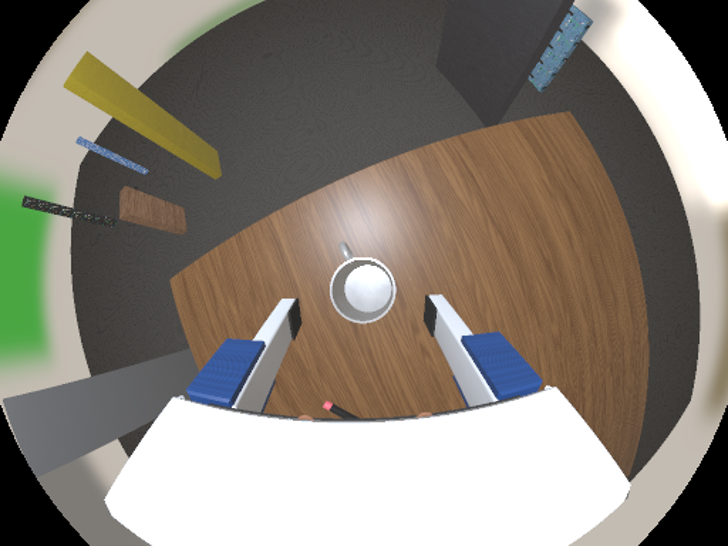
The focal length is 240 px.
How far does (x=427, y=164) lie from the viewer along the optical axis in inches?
16.15

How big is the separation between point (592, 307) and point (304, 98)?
2.032 m

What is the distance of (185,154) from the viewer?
108.8 centimetres

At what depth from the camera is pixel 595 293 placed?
0.363 metres

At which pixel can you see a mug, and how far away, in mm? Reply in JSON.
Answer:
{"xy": [361, 287], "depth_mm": 406}

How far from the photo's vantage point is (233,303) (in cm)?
43.2

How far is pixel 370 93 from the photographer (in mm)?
1421

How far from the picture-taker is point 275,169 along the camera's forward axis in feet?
4.758

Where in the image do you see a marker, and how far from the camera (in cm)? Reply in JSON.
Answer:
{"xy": [337, 410], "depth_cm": 38.9}

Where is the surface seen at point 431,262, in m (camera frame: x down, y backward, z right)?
(-0.018, -0.402, 0.116)

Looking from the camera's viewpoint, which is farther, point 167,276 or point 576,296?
point 167,276

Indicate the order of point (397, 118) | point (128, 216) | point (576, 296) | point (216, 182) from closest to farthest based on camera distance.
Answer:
point (576, 296) → point (128, 216) → point (397, 118) → point (216, 182)

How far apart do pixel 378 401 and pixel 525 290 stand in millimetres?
344

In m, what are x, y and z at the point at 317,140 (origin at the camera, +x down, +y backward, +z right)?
(-0.897, -1.434, -0.312)

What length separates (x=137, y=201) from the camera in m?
1.010

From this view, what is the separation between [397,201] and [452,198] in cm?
10.3

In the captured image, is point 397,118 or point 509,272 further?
point 397,118

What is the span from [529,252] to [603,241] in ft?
0.833

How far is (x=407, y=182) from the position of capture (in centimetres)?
41.2
